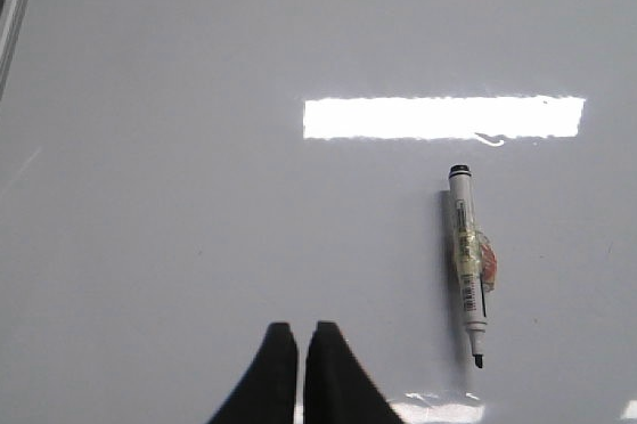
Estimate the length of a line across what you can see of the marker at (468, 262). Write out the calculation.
Actual size ≈ 13.7 cm
Endpoints: (458, 166), (480, 367)
Size in the image = sqrt((480 - 458)^2 + (367 - 166)^2) = 202 px
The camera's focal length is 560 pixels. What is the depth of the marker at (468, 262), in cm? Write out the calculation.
Depth = focal length * actual size / size in the image = 560 * 13.7 / 202 = 38.0 cm
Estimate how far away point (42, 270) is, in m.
0.37
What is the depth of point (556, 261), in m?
0.39
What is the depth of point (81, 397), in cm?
33.6
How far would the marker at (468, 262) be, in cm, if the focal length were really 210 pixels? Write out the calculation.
Depth = focal length * actual size / size in the image = 210 * 13.7 / 202 = 14.2 cm
